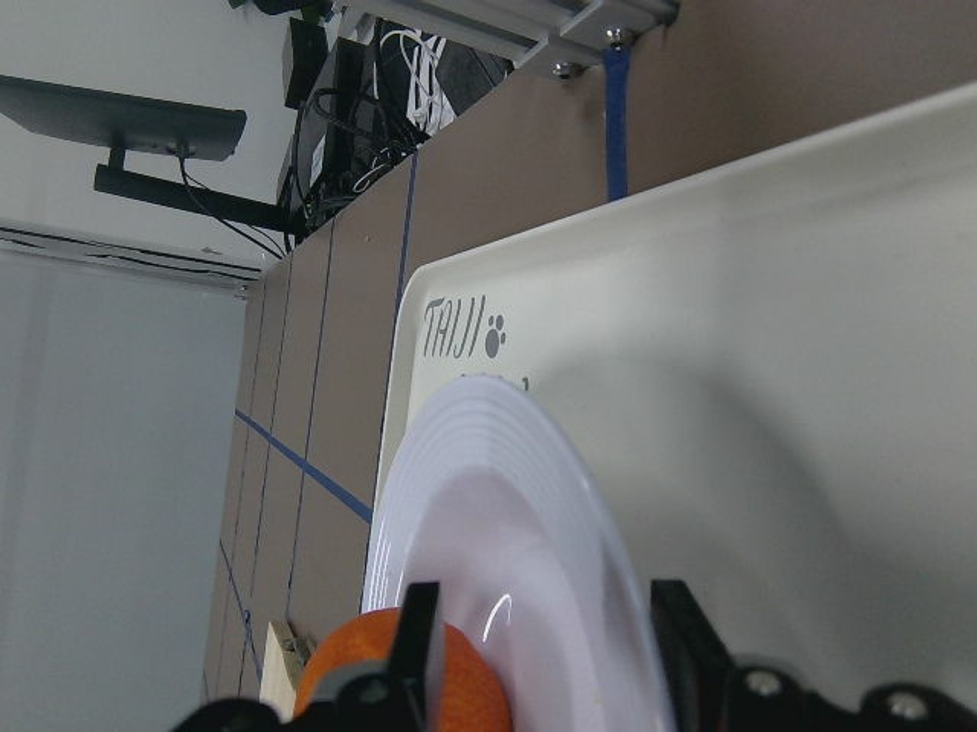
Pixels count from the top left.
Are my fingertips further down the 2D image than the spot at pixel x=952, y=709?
No.

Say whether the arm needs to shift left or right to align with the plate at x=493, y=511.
Pretty sure it's left.

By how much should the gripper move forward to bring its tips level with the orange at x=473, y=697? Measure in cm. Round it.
I'd say 6 cm.

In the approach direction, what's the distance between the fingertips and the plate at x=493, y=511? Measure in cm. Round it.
About 8 cm along the axis.

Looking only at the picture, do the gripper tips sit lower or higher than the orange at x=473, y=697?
The gripper tips are higher in the picture.

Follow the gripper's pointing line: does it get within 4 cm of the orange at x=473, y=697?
no

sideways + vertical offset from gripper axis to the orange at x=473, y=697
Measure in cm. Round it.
It's 2 cm left and 6 cm down.

